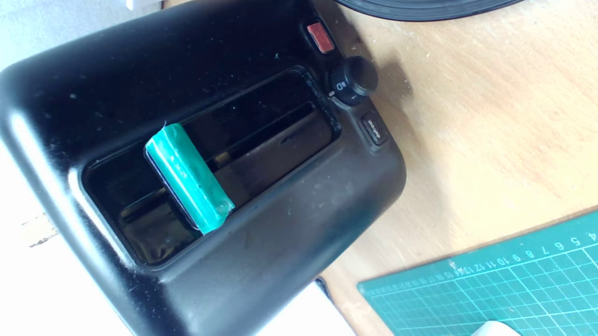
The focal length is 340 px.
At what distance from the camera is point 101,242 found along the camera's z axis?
0.131 meters

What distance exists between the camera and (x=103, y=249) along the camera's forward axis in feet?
0.433

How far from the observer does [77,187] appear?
5.07 inches
